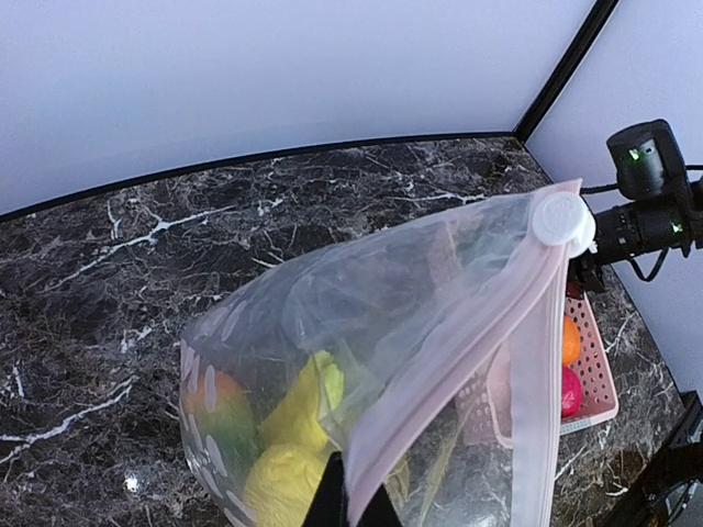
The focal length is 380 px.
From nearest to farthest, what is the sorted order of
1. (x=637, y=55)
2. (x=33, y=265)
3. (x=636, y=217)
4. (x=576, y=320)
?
(x=636, y=217)
(x=33, y=265)
(x=576, y=320)
(x=637, y=55)

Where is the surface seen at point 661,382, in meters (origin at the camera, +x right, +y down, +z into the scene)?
(0.600, 0.220, 0.504)

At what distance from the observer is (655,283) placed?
22.30 inches

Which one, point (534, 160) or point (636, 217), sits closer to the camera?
point (636, 217)

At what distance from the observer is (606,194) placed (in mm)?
659

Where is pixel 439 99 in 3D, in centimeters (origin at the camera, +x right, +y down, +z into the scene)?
(18.1, -30.6, 63.5)

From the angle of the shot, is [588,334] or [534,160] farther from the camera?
[534,160]

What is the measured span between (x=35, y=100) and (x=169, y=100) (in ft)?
0.607

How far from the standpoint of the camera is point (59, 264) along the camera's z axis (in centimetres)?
39.3

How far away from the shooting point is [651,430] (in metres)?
0.447

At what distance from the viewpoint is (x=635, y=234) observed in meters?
0.291

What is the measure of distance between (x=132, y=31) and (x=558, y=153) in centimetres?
86.0

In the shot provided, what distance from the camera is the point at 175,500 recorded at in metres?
0.299

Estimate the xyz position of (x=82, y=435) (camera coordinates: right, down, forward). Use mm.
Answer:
(-274, 180, 305)

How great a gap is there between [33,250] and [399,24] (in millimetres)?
607

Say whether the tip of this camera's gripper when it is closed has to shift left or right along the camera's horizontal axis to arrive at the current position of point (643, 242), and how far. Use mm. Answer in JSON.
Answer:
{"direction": "right", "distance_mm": 293}

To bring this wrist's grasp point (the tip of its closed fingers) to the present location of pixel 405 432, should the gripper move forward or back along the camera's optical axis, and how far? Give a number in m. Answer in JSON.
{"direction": "back", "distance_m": 0.038}

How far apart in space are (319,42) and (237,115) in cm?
15.8

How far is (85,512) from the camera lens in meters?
0.263

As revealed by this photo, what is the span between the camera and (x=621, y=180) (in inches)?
11.19

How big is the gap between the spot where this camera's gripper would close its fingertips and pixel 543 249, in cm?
7.4

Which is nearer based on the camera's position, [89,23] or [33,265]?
[89,23]

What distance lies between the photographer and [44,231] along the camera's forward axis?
1.342 ft

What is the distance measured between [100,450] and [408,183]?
0.564 m

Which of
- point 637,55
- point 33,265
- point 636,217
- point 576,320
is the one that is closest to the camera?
point 636,217

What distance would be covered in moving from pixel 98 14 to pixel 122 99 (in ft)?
0.406

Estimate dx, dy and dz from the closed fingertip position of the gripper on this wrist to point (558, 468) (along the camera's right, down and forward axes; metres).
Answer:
(0.285, 0.215, 0.299)
